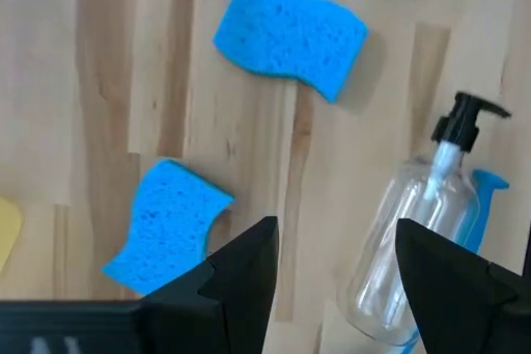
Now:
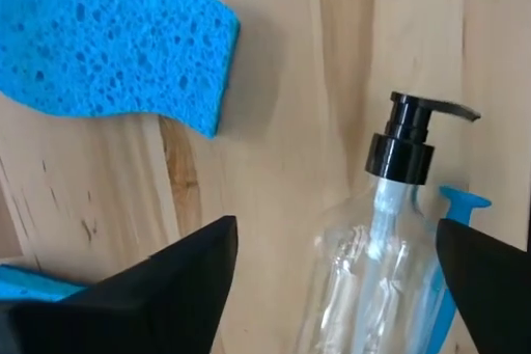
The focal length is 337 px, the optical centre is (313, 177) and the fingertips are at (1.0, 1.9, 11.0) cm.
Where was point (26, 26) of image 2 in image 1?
[246, 11]
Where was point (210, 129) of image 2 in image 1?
[333, 95]
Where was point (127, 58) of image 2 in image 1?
[296, 41]
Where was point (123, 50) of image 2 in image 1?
[296, 35]
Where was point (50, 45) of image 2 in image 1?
[255, 24]
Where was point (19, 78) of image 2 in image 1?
[230, 38]
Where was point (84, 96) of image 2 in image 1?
[264, 57]
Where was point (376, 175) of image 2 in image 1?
[438, 141]
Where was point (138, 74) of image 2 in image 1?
[300, 51]
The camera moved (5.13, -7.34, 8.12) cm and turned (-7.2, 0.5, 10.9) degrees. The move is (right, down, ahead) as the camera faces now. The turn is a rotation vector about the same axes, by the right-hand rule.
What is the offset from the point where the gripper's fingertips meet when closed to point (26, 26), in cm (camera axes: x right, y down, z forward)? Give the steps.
Same point in image 1: (246, 11)
Lens distortion: small
Without the rotation = (246, 11) rotated by (7.2, -0.5, -10.9) degrees = (201, -28)
Shift in x = 201 − 26 = 175 px
Pixels from centre = 201 − 313 = -112 px
Depth = (focal length × move right − pixels from centre × move ahead) ÷ shift = (337 × 5.13 − (-112) × 8.12) ÷ 175 = (1728.81 − (-909.44)) ÷ 175 = 2638.25 ÷ 175 = 15.1 cm
Right of the camera = (x − centre x) × depth ÷ focal length = (26 − 313) × 15.1 ÷ 337 = -12.9 cm
Down from the camera = (y − centre y) × depth ÷ focal length = (26 − 177) × 15.1 ÷ 337 = -6.8 cm
From the fingertips = (right, down, depth) − fingertips = (-12.9, -6.8, 15.1) − (1.0, 1.9, 11.0) = (-13.9, -8.7, 4.1) cm
Would the fingertips close on that exact spot? no
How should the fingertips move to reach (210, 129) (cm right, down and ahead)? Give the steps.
Same point in image 1: (333, 95)
Lens distortion: small
Without the rotation = (333, 95) rotated by (7.2, -0.5, -10.9) degrees = (310, 47)
Shift in x = 310 − 210 = 100 px
Pixels from centre = 310 − 313 = -3 px
Depth = (focal length × move right − pixels from centre × move ahead) ÷ shift = (337 × 5.13 − (-3) × 8.12) ÷ 100 = (1728.81 − (-24.36)) ÷ 100 = 1753.17 ÷ 100 = 17.5 cm
Right of the camera = (x − centre x) × depth ÷ focal length = (210 − 313) × 17.5 ÷ 337 = -5.3 cm
Down from the camera = (y − centre y) × depth ÷ focal length = (129 − 177) × 17.5 ÷ 337 = -2.5 cm
From the fingertips = (right, down, depth) − fingertips = (-5.3, -2.5, 17.5) − (1.0, 1.9, 11.0) = (-6.3, -4.4, 6.5) cm
Would the fingertips close on that exact spot? no
